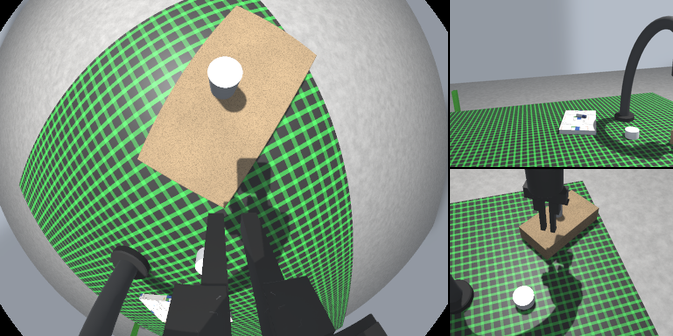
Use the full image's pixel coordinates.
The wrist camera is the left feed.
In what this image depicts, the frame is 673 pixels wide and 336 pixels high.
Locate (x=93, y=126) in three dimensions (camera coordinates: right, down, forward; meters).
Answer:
(-0.221, -0.070, 0.208)

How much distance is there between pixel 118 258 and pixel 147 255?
2.66 inches

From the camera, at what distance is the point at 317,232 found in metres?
0.274

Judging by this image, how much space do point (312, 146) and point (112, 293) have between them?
1.343 feet

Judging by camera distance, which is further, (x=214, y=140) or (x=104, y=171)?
(x=104, y=171)

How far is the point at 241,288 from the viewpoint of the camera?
0.305 m

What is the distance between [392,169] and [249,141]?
1.727m

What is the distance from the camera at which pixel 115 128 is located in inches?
8.33

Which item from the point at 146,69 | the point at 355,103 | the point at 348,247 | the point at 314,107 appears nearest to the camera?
the point at 146,69

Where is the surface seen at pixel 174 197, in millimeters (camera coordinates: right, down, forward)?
(-77, 45, 242)

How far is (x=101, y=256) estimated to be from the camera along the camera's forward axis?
0.904ft

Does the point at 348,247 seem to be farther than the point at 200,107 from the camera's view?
Yes

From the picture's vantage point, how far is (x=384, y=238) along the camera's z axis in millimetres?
1167

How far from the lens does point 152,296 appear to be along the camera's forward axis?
301 millimetres

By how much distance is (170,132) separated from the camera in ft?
0.550

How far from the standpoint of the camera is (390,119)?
82.7 centimetres

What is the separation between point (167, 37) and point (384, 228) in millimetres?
2302
